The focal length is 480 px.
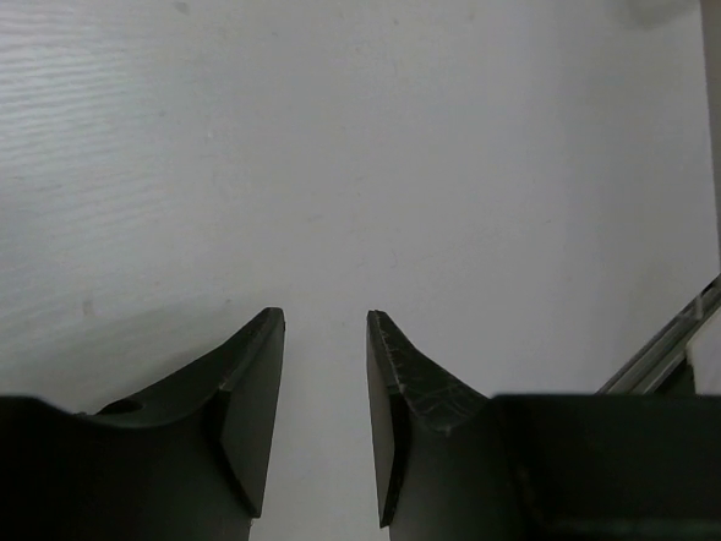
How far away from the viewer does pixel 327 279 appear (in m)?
0.231

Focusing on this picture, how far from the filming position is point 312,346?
0.228 meters

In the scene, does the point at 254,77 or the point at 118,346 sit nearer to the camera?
the point at 118,346

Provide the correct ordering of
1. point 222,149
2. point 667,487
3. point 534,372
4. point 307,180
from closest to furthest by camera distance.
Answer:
point 667,487, point 222,149, point 307,180, point 534,372

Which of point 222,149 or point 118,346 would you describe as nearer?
point 118,346

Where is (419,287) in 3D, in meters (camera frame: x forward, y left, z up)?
(0.270, -0.033, -0.009)

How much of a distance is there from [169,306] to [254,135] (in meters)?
0.080

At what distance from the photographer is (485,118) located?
29.9 centimetres

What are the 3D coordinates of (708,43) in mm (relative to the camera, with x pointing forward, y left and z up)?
(520, -369, 242)

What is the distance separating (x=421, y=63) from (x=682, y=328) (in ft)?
1.465

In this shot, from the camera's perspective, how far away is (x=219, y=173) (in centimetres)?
19.4

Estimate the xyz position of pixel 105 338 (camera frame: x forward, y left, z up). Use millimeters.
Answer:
(171, 93, -25)

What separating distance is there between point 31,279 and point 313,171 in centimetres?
12.2

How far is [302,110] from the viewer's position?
0.217 metres

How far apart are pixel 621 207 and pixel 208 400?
0.428m

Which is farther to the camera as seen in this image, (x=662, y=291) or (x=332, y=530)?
(x=662, y=291)

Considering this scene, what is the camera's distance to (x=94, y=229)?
6.55 inches

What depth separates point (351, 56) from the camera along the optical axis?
0.233 m

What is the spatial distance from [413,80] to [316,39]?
63 mm

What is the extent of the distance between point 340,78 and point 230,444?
0.196m

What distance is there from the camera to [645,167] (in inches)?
17.46

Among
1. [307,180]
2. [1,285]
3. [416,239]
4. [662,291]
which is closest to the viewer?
[1,285]

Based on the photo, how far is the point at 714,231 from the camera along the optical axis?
1.862ft
